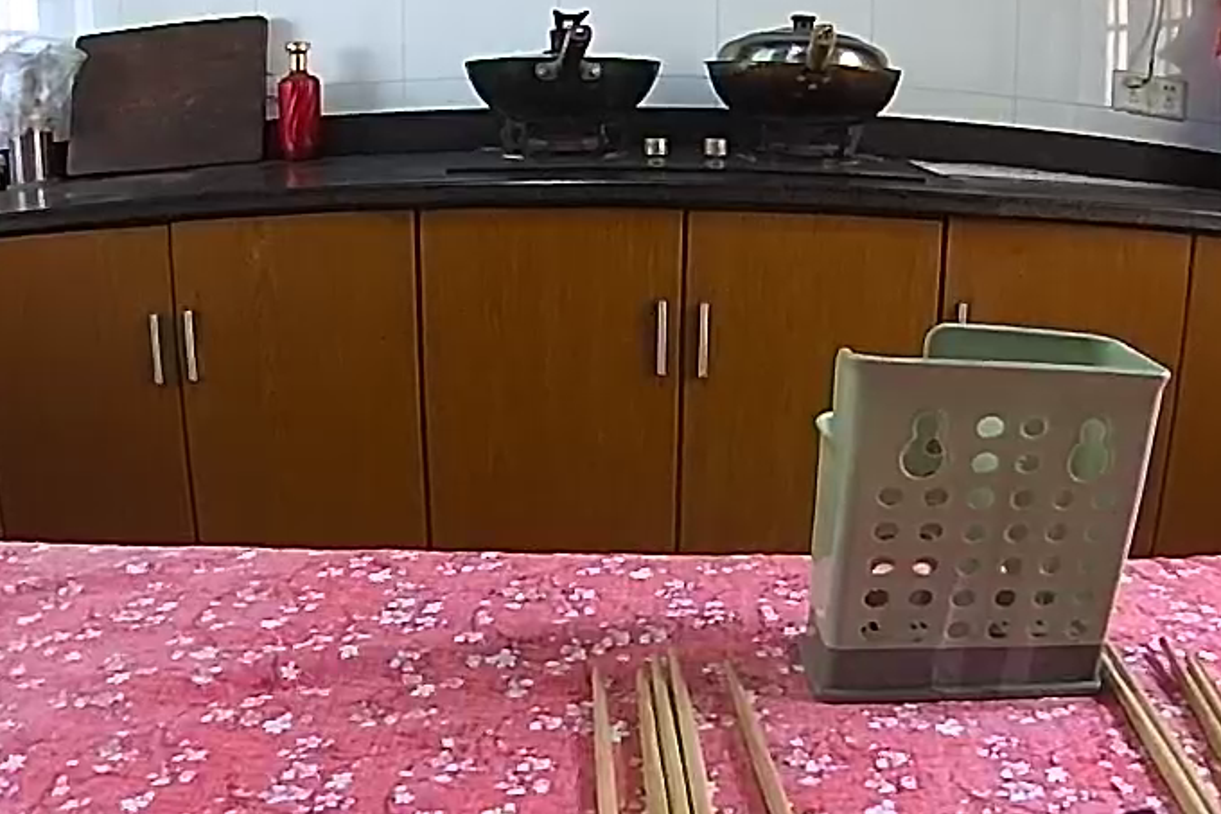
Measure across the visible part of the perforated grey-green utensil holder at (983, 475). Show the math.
True span ≈ 15.7 cm
Edge pixels: (972, 696), (999, 327)
Apparent span = √((999 − 972)² + (696 − 327)²) = 370 px
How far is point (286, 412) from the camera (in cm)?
160.7
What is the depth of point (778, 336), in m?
1.582
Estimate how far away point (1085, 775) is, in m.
0.384
